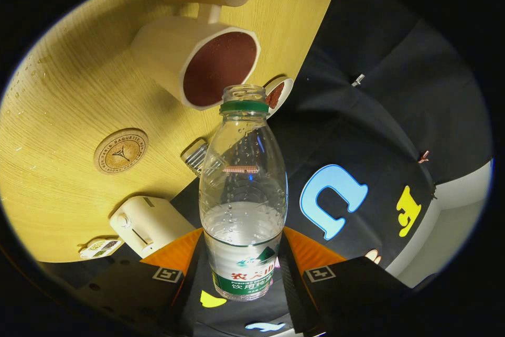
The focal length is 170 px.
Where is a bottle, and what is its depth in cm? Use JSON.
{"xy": [243, 192], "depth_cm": 9.6}
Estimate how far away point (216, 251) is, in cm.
10.2
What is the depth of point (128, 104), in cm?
19.0
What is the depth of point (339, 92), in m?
0.760
